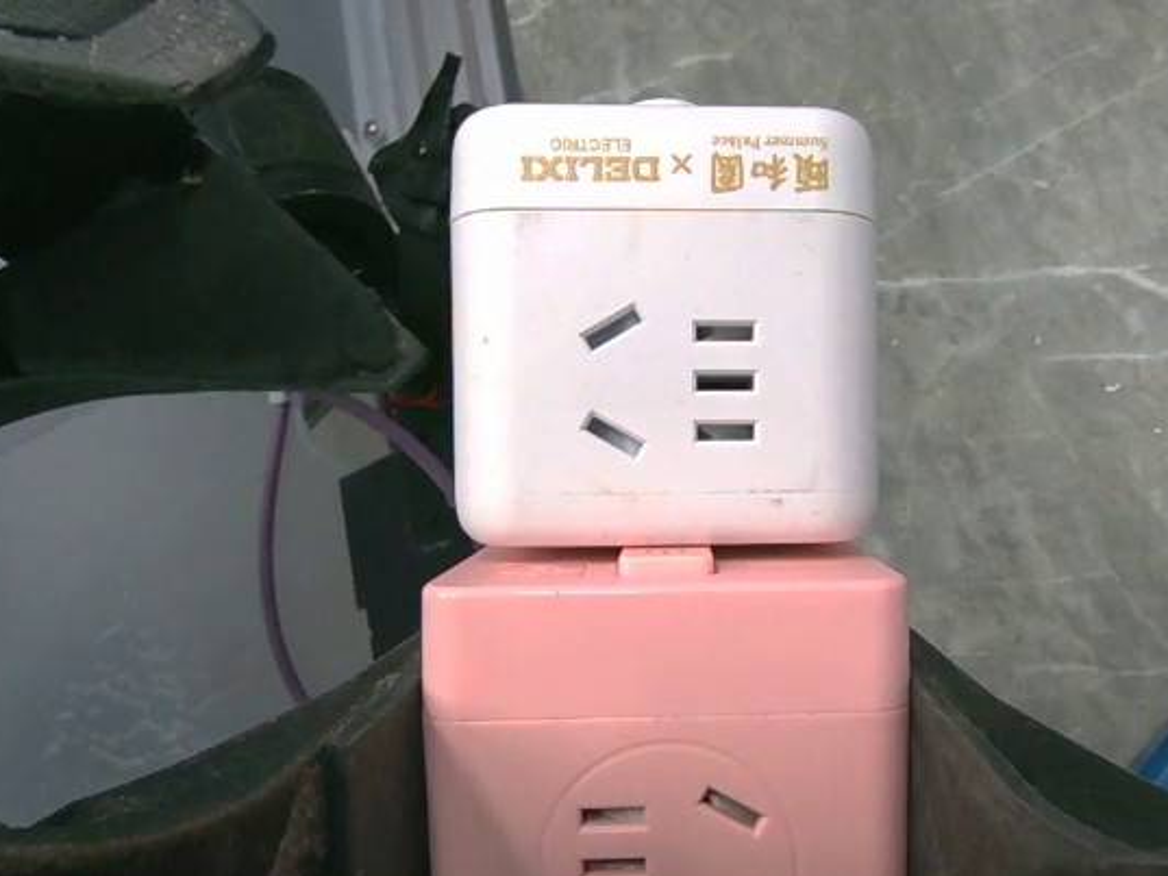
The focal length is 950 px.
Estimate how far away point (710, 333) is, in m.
0.121
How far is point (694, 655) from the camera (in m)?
0.111
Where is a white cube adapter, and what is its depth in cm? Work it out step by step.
Position in the image: (662, 248)
Edge pixels: (661, 103), (665, 544)
Apparent size = sqrt((665 - 661)**2 + (544 - 103)**2) = 441 px
True size ~ 5.6 cm
Distance from the camera = focal length * true size / apparent size = 950 * 5.6 / 441 = 12.1 cm
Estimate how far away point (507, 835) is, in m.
0.110
